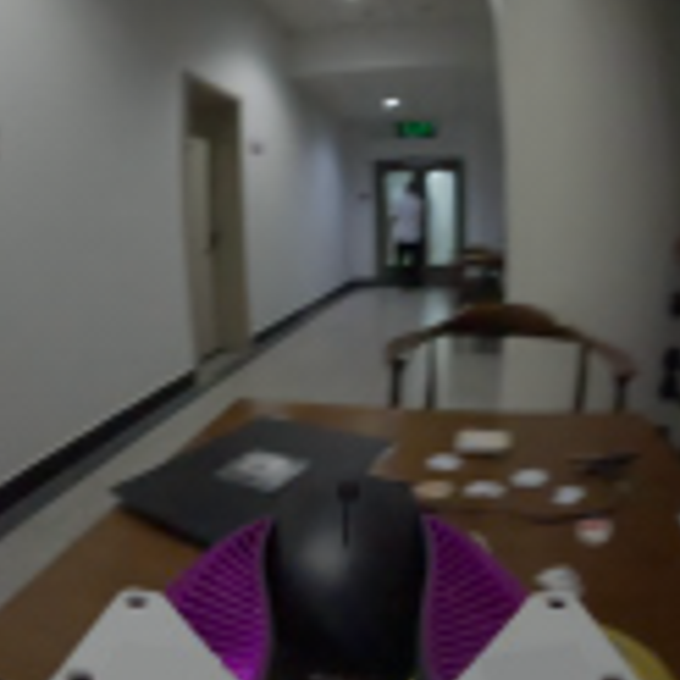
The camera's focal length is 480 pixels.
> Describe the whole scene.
A gripper with purple ribbed fingers has a black mouse between them, above a brown table with a dark flat mat and several small pale items. A wooden chair stands at the far side of the table. Behind it, a pale-walled corridor leads to glass doors with a person near them and a green sign above.
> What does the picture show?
A gripper with purple ribbed fingers holds a black computer mouse over a brown table in a hallway.
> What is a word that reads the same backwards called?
It is called a palindrome.
> Of the two, the black computer mouse at (345, 583) and the brown wooden table at (555, 561), which one is farther back?
the brown wooden table
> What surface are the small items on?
They are on a brown wooden table.
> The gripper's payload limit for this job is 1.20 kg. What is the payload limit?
1.20 kg
